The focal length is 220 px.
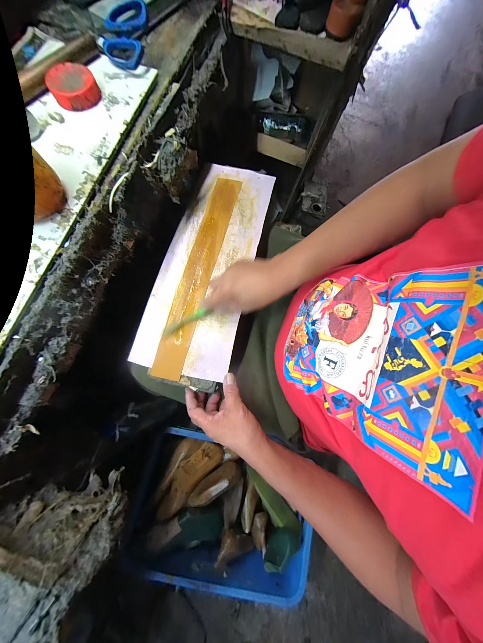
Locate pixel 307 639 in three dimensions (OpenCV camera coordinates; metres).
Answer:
(0.227, 1.090, 0.748)

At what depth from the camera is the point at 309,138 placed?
0.684 metres

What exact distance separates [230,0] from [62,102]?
42.1 cm

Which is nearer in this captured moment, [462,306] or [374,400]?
[462,306]

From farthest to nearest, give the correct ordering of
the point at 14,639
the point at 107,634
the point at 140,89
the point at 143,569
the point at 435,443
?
the point at 107,634, the point at 143,569, the point at 140,89, the point at 14,639, the point at 435,443

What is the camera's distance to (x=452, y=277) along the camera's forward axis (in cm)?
17.1

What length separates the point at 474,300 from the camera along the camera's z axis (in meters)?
0.156

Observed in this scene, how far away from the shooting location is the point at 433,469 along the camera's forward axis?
0.509 ft

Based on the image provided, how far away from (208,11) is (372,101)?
145.5 cm

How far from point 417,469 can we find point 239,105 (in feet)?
2.808

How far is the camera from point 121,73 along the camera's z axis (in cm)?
35.6

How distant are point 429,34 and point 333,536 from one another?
2734 mm

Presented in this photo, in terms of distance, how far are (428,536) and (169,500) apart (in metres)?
0.665

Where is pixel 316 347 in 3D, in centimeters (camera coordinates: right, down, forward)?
(9.1, 3.2, 26.6)

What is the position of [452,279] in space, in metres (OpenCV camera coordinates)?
(0.165, -0.033, 0.171)

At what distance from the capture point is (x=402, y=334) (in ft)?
0.627

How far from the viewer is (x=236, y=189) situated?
0.480 metres

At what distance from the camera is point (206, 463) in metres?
0.646

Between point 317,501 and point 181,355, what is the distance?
0.288 m

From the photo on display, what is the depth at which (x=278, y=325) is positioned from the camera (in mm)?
417

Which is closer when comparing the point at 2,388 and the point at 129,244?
the point at 2,388

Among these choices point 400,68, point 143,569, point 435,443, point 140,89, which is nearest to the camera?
point 435,443
